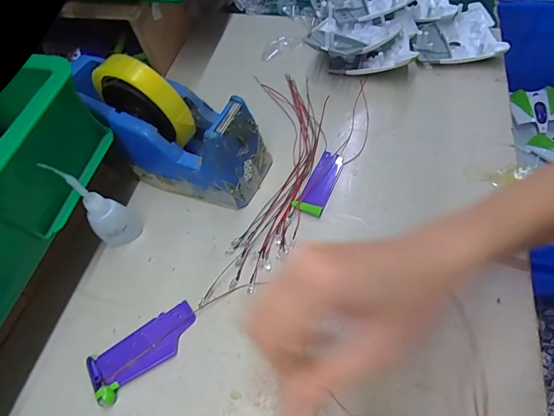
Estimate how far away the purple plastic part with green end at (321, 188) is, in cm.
38.0
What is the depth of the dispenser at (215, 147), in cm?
35.4
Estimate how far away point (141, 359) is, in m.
0.297
